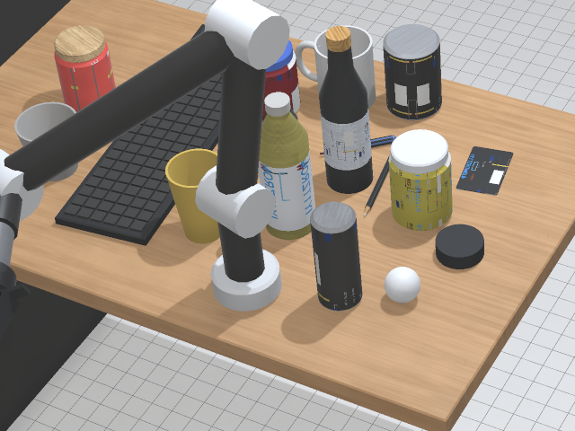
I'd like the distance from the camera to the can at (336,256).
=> Roughly 6.6 feet from the viewpoint.
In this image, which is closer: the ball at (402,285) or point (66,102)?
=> The ball at (402,285) is in front.
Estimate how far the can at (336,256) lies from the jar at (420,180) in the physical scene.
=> Close to 0.5 feet.
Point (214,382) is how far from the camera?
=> It's 9.6 feet away.
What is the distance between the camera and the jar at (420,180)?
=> Looks like 6.9 feet.
